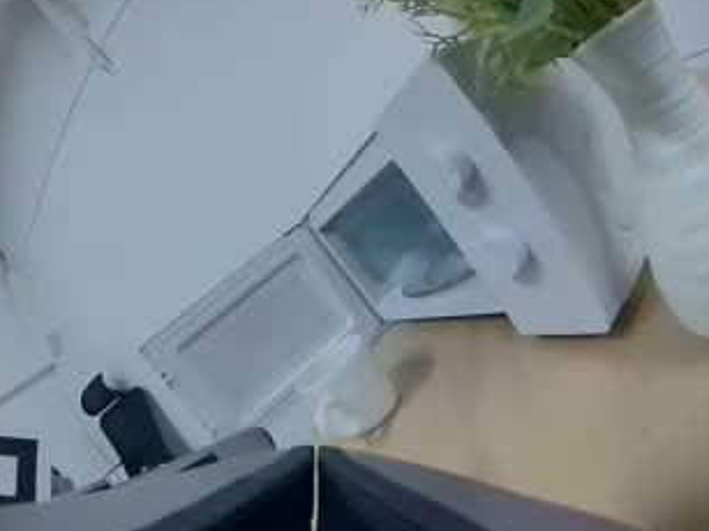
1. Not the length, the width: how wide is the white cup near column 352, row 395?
About 85 mm
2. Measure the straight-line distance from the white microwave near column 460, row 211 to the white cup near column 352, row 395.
About 222 mm
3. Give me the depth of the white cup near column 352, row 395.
About 369 mm
